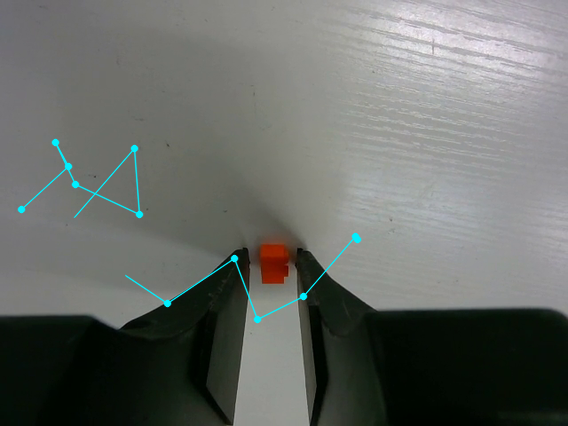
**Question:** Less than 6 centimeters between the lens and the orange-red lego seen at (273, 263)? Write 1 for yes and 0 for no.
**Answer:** 0

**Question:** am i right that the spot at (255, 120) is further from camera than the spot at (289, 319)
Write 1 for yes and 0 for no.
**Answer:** 0

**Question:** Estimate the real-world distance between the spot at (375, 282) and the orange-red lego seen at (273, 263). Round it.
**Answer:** ~5 centimeters

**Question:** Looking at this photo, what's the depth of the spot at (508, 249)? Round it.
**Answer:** The camera is 15 centimeters from the spot at (508, 249).

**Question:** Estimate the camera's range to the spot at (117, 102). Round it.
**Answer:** The spot at (117, 102) sits about 11 centimeters away.

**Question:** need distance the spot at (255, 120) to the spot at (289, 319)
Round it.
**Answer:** Best guess: 10 centimeters.

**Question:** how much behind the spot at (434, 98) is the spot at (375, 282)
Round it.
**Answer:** Approximately 4 centimeters.

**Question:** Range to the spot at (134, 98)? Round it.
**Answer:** It's 11 centimeters away.

